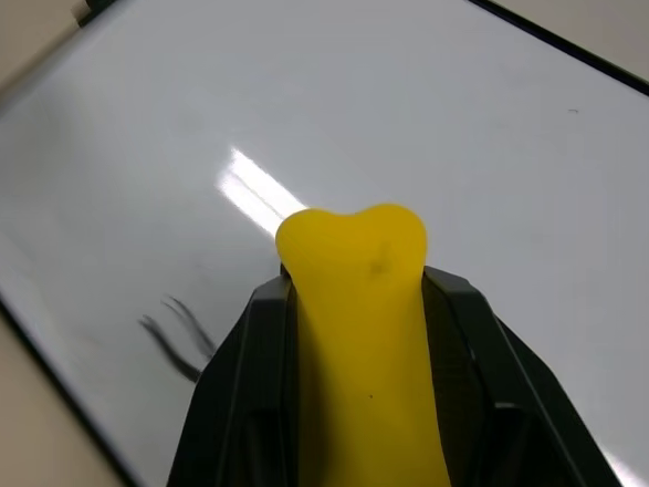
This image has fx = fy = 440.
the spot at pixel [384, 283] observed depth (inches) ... 3.7
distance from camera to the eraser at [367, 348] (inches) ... 3.5
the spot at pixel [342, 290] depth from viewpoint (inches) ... 3.7
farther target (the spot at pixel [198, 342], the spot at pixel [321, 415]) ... spot at pixel [198, 342]
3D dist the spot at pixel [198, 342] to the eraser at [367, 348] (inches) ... 2.6
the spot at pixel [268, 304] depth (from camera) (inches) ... 3.1
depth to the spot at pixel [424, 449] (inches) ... 3.2
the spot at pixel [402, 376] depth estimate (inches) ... 3.4
